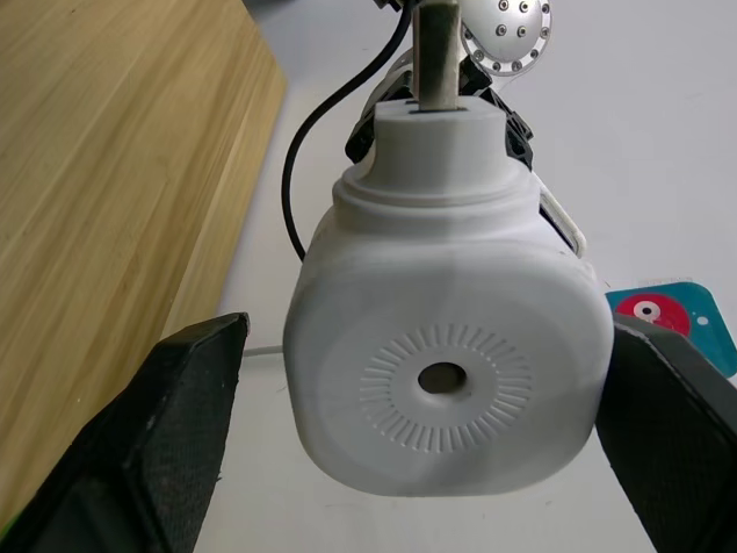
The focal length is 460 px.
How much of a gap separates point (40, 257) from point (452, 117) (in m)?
0.349

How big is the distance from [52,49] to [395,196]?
1.337 ft

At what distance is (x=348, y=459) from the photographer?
83 millimetres

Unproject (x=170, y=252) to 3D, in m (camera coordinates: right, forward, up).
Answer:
(-0.191, 0.435, 0.023)

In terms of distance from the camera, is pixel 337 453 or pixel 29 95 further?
pixel 29 95

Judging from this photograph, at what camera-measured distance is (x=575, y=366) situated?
7.4 centimetres

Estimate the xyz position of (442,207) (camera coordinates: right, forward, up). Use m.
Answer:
(0.011, 0.068, 0.010)

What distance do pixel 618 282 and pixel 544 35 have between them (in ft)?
0.709

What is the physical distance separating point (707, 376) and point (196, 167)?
19.75 inches

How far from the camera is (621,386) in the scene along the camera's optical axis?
0.081 meters

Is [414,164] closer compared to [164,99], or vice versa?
[414,164]

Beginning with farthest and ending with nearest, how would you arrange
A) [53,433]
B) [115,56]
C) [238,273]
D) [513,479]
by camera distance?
[238,273], [115,56], [53,433], [513,479]

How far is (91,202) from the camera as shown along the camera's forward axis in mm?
360

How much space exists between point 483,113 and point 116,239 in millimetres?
388

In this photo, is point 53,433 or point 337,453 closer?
point 337,453

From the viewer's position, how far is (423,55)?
67 millimetres

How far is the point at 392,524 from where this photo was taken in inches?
12.48

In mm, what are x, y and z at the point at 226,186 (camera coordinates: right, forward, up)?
(-168, 537, 107)

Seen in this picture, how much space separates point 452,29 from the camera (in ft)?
0.213

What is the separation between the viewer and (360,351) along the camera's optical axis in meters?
0.074

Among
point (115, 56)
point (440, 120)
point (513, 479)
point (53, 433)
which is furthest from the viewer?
point (115, 56)

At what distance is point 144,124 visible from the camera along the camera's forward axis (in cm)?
42.6

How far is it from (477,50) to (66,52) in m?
0.326
